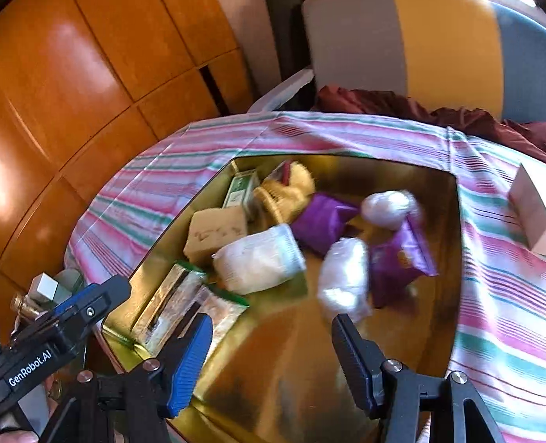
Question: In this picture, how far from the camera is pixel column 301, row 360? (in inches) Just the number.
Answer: 6.4

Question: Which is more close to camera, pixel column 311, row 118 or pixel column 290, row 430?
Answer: pixel column 290, row 430

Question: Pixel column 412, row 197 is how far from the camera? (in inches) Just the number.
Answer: 7.5

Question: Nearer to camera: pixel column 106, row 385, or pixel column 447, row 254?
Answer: pixel column 106, row 385

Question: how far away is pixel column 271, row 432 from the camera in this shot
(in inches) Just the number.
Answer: 5.0

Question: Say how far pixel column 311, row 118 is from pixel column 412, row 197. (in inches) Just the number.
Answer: 12.1

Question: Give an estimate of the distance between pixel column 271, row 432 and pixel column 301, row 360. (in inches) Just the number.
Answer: 2.5

